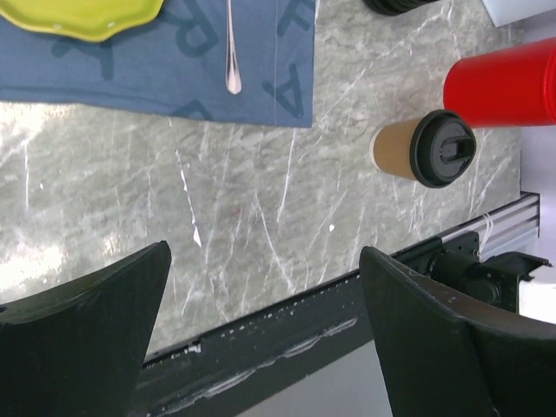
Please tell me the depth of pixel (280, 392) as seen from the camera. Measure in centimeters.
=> 46.0
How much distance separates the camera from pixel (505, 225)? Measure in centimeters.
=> 62.5
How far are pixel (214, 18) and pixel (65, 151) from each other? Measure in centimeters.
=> 19.3
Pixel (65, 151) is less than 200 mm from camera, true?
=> no
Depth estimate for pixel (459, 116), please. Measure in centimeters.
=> 37.8
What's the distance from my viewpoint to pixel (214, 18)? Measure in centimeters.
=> 34.0
